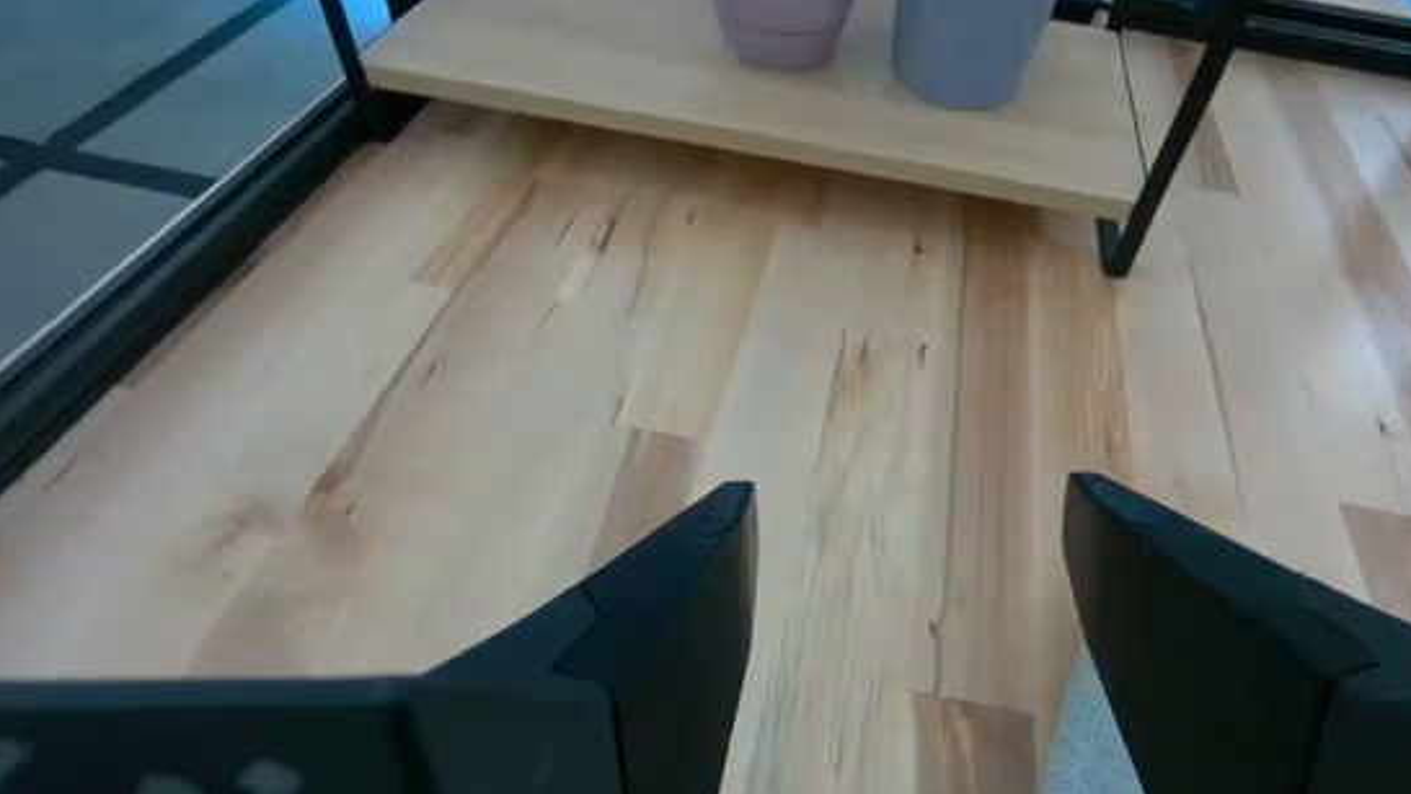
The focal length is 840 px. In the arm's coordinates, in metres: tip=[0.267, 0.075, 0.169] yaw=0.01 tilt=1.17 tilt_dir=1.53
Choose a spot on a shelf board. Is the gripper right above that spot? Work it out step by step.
Shelf board: at (567, 34)
Where the gripper would land: below the picture
Offset right in the picture ≈ -0.144 m
Offset up in the picture ≈ 0.387 m
Picture right, in the arm's axes = (cos(yaw), sin(yaw)) = (cos(0.01), sin(0.01)) = (1.000, 0.010)
Picture up, in the arm's axes = (-sin(yaw), cos(yaw)) = (-0.010, 1.000)
Move = offset right × picture right + offset up × picture up = -0.144 × (1.000, 0.010) + 0.387 × (-0.010, 1.000) = (-0.148, 0.386) m
Target = tip + move = (0.267, 0.075) + (-0.148, 0.386) = (0.119, 0.461) m
Length of the move = √((-0.148)² + 0.386²) = 0.413 m
Lined up (within 0.02 m)? 0.413 ≥ 0.02, so no
